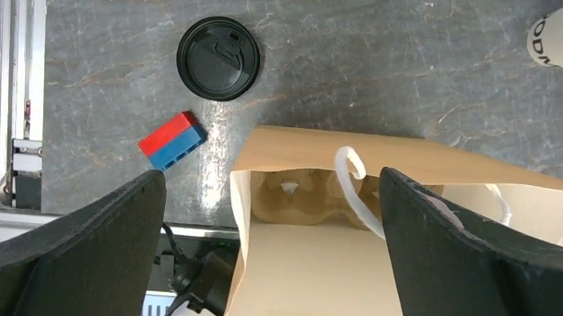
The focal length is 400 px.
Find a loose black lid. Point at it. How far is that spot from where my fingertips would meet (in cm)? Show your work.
Where the fingertips would meet: at (270, 179), depth ≈ 14.9 cm
Loose black lid: at (218, 57), depth ≈ 44.9 cm
Ahead = object depth − fingertip depth = 44.9 − 14.9 = 30.0 cm
Right of the fingertips ≈ -6.2 cm
Down from the fingertips ≈ -9.9 cm
Distance = √(ahead² + right² + down²) = √(30.0² + (-6.2)² + (-9.9)²) = 32.2 cm
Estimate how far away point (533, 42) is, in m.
0.462
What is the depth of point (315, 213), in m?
0.451
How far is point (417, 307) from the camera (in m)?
0.108
